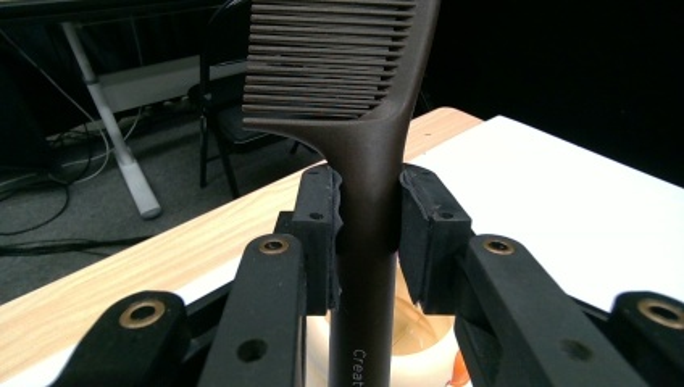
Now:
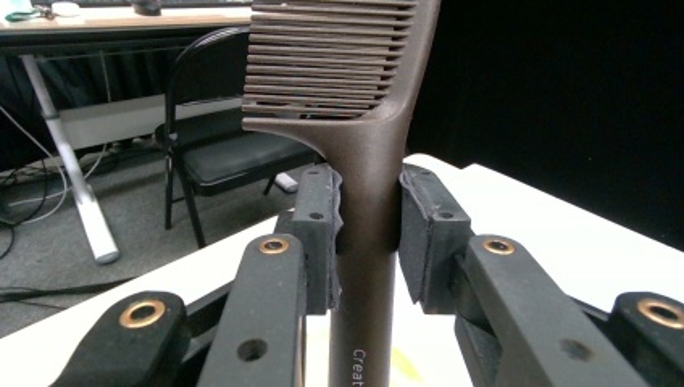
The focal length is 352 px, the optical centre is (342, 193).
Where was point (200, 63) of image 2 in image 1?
[232, 23]
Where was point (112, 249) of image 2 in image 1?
[154, 205]
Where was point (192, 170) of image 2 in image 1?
[226, 129]
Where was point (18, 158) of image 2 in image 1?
[63, 123]
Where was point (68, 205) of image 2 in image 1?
[111, 166]
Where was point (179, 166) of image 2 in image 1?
[214, 126]
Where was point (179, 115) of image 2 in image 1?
[214, 75]
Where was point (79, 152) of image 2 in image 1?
[118, 115]
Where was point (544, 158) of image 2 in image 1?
[573, 112]
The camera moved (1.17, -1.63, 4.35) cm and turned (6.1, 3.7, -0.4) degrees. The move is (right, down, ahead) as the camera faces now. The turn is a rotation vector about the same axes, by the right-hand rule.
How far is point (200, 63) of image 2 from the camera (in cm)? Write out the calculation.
Same point in image 1: (232, 23)
Lens distortion: small
Without the rotation = (232, 23) rotated by (-6.1, -3.7, 0.4) degrees = (213, 63)
Parallax in x = 213 - 200 = 13 px
Pixels from centre = 213 - 342 = -129 px
Depth = (focal length · move right - pixels from centre · move ahead) / parallax = (352 · 1.17 - (-129) · 4.35) / 13 = (411.84 - (-561.15)) / 13 = 972.99 / 13 = 74.8 cm
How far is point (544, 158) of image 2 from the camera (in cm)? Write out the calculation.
Same point in image 1: (573, 112)
Lens distortion: small
Without the rotation = (573, 112) rotated by (-6.1, -3.7, 0.4) degrees = (538, 154)
Parallax in x = 538 - 544 = -6 px, too small to triangulate
Depth by eye ≈ 105.1 cm
